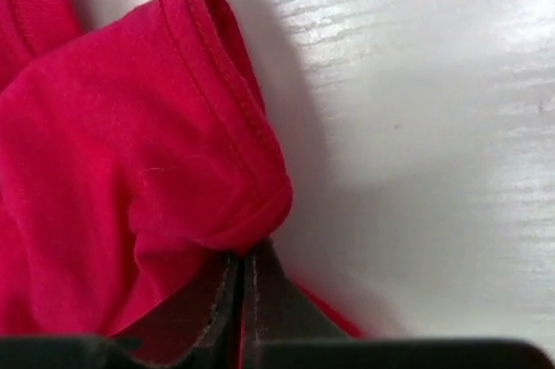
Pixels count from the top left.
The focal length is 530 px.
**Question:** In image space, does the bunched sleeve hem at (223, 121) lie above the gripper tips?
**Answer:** yes

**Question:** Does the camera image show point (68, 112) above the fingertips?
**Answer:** yes

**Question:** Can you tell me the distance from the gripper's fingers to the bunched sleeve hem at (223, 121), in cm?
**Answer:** 4.0 centimeters

